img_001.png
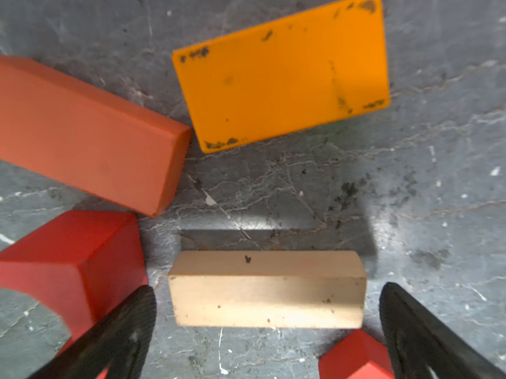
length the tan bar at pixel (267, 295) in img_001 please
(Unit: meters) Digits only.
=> 0.075
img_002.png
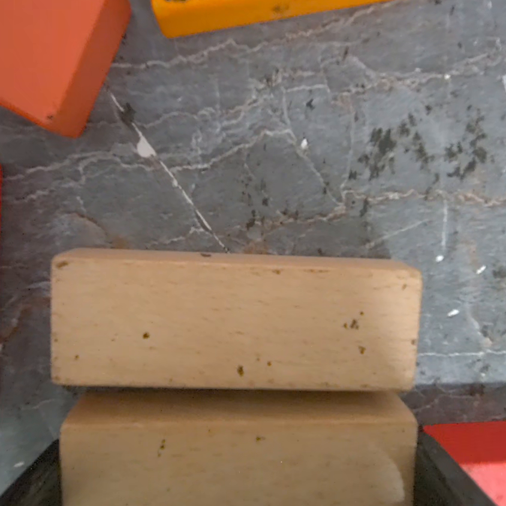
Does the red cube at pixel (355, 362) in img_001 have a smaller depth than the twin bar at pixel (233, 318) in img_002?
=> No
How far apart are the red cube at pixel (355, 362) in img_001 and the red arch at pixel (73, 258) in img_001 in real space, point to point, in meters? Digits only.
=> 0.116
